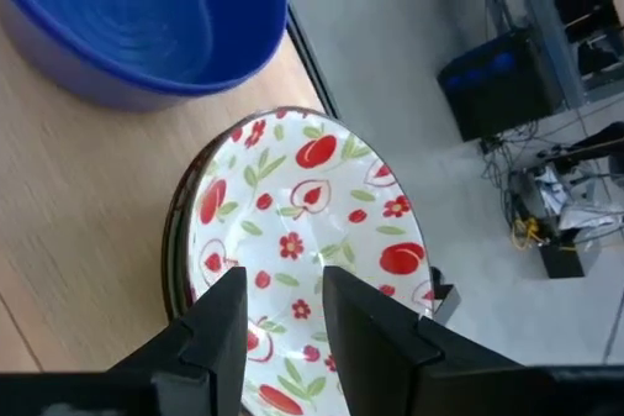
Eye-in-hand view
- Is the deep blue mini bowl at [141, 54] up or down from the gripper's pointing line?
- Up.
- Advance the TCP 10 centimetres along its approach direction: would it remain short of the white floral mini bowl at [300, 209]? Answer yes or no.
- No.
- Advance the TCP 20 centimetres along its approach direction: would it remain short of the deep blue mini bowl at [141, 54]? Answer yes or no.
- No.
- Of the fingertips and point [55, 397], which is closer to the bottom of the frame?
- Point [55, 397].
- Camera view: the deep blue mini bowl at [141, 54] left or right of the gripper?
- Left.
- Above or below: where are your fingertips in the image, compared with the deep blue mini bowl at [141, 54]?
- Below.
